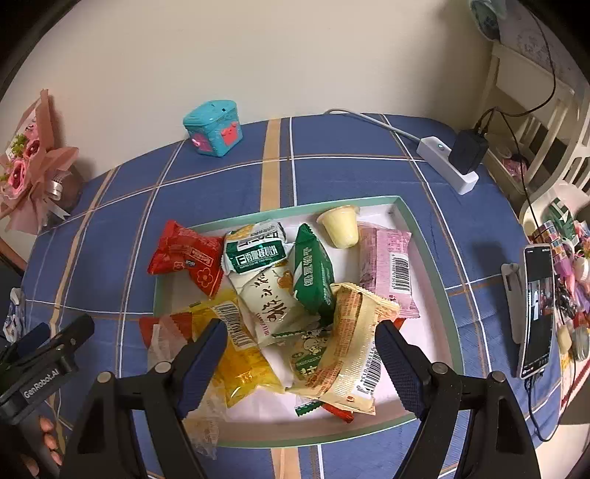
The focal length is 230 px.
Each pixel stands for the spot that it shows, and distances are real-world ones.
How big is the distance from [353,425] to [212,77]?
56.0 cm

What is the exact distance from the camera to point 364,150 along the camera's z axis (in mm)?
331

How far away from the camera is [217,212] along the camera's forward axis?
0.949 ft

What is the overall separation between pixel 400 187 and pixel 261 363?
11.18 inches

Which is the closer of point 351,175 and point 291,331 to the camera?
point 291,331

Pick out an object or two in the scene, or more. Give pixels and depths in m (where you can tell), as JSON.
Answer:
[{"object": "teal toy box", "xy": [213, 129], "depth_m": 0.303}, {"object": "white power strip", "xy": [448, 166], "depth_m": 0.279}, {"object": "phone", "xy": [537, 310]}]

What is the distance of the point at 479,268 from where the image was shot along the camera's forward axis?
224 millimetres

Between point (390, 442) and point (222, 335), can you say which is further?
point (390, 442)

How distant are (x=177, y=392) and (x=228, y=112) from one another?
1.256 feet

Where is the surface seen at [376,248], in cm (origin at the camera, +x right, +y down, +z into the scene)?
(7.4, -1.0, 20.7)

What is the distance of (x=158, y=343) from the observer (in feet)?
0.503

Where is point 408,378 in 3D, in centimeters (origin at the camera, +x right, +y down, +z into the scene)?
(4.2, 4.6, 7.1)

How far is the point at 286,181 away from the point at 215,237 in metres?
0.130

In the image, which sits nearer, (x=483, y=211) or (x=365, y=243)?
(x=365, y=243)

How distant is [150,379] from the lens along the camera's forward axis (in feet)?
0.197

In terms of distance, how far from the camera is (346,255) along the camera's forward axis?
0.805 feet

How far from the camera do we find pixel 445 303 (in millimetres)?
185

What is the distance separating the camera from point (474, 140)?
0.213 meters
